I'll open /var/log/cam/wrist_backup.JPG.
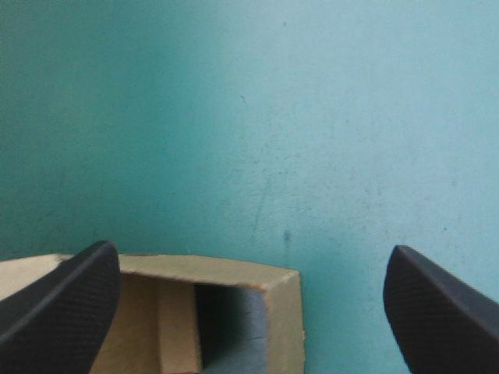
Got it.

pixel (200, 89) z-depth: 401 mm.
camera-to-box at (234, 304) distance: 347 mm.
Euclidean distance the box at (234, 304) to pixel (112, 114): 233 mm.
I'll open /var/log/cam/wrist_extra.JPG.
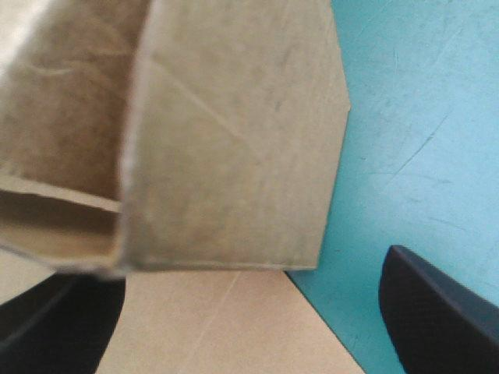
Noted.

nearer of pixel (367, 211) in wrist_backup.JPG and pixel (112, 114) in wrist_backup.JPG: Pixel (367, 211) in wrist_backup.JPG.
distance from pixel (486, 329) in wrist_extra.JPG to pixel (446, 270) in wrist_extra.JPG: 140 mm.
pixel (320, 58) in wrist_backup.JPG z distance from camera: 382 mm.
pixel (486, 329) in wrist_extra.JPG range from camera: 75 mm.
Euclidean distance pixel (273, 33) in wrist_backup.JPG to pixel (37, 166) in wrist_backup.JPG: 287 mm.
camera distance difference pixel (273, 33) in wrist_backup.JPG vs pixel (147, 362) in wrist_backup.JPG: 68 mm.
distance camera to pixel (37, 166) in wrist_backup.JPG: 417 mm.
